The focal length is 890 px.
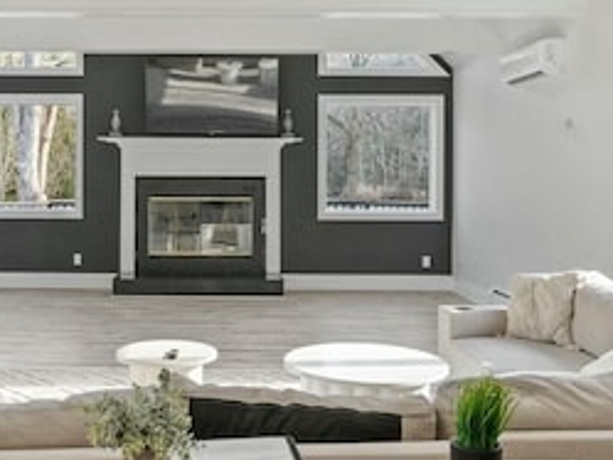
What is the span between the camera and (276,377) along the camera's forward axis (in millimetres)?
5528

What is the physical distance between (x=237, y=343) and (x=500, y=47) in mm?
3414

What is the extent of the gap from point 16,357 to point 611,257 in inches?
154

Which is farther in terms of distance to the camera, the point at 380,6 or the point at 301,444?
the point at 380,6

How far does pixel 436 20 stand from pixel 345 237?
8.76 feet

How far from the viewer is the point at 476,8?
6135 millimetres

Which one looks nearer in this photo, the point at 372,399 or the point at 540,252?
the point at 372,399

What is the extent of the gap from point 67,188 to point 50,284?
1.02 m

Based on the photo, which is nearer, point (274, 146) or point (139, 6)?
point (139, 6)

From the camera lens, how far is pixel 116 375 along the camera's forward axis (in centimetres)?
544

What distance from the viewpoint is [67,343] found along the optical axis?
643cm

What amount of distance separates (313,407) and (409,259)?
7.63m

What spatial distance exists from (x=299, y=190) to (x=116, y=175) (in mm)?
1933

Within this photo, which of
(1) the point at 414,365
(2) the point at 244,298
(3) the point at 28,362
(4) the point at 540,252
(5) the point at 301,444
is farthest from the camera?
(2) the point at 244,298

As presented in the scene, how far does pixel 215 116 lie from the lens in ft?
29.7

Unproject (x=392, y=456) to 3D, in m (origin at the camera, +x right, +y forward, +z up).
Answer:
(0.17, 1.87, -0.45)

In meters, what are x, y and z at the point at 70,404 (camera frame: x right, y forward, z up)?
(-0.51, 1.92, -0.38)

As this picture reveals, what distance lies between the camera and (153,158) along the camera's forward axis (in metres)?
9.09

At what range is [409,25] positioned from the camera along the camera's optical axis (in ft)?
25.7

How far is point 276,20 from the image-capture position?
25.2 ft

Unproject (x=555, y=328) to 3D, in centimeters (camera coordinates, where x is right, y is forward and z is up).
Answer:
(124, 470, -49)

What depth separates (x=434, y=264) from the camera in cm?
959

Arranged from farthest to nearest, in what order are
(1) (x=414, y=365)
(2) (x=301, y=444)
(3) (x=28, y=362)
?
1. (3) (x=28, y=362)
2. (1) (x=414, y=365)
3. (2) (x=301, y=444)
